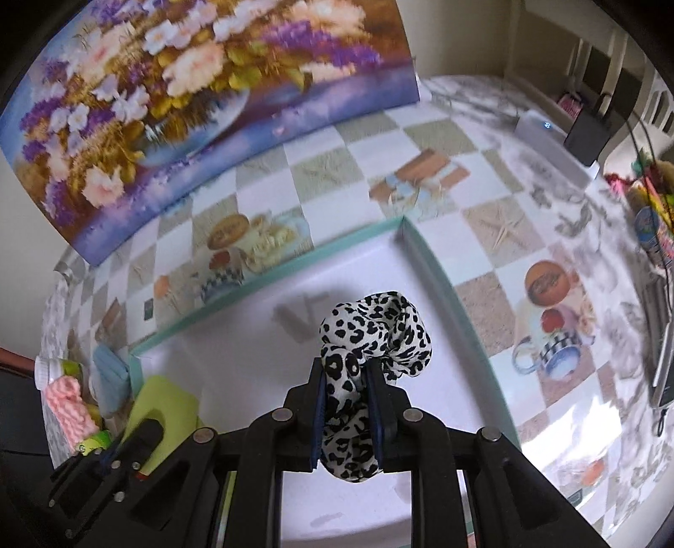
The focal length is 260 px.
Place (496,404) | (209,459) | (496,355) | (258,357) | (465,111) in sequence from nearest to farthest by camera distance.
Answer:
1. (209,459)
2. (496,404)
3. (496,355)
4. (258,357)
5. (465,111)

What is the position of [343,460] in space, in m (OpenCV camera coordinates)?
(0.001, 0.069, 0.093)

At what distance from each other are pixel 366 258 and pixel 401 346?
9.7 centimetres

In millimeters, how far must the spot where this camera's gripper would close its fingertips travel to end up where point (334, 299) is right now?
79

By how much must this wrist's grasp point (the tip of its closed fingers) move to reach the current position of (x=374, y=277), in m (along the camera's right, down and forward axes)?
(0.024, -0.052, 0.069)

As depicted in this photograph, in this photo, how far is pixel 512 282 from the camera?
17.7cm

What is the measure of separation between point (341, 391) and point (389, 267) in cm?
12.3

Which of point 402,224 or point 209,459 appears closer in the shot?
point 209,459

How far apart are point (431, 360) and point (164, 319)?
26.4 cm

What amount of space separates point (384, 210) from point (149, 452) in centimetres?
25.7

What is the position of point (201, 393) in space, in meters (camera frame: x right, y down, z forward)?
(-0.126, 0.087, 0.197)

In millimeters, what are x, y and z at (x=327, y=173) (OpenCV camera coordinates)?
(-14, -125, 241)

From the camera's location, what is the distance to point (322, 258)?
193 mm

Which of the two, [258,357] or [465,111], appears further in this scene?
[465,111]

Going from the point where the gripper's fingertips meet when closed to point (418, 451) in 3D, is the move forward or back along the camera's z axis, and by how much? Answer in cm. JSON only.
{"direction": "back", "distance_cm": 7.0}

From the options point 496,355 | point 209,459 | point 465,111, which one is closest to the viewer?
point 209,459

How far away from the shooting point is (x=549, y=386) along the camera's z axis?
0.147 metres

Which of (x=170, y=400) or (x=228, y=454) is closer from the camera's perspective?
(x=228, y=454)

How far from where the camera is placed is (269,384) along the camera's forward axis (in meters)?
0.188

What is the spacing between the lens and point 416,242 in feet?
0.589

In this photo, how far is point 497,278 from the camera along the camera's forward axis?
0.181 m

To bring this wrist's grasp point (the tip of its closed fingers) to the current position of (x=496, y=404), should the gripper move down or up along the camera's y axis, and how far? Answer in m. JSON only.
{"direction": "down", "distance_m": 0.034}

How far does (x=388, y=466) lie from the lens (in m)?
0.062

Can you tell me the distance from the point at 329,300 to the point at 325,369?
10.1cm

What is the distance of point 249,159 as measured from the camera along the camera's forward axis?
0.908ft

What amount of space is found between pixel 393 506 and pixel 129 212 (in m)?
0.463

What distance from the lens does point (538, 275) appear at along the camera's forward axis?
0.173 m
